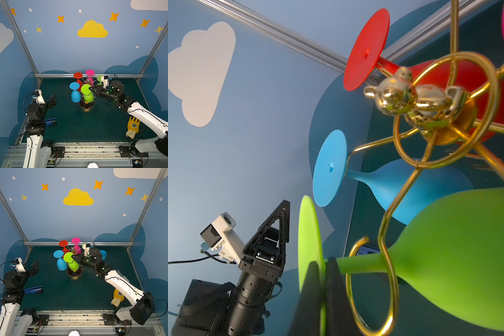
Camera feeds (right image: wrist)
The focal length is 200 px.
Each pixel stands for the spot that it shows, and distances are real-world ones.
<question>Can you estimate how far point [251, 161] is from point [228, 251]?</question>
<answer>My estimate is 14.1 in.</answer>
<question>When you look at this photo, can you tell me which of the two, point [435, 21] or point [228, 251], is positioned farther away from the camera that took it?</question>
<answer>Point [435, 21] lies farther out.</answer>
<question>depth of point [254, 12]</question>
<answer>It's roughly 22.7 in from the lens.</answer>
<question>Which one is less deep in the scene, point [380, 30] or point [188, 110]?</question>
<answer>Going with point [380, 30].</answer>
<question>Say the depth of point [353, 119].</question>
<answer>That's 31.0 in.</answer>
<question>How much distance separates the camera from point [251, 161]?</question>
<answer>It's about 24.8 in away.</answer>
